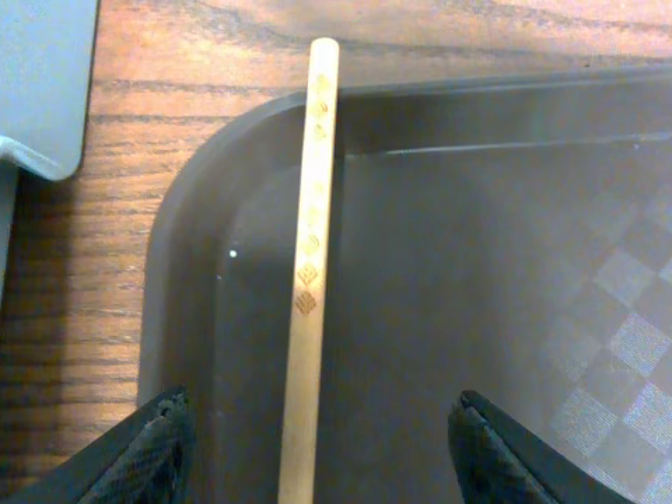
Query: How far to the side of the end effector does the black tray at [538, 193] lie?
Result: 62mm right
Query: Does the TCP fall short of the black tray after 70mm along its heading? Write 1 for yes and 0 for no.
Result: 0
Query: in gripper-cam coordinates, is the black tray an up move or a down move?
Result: up
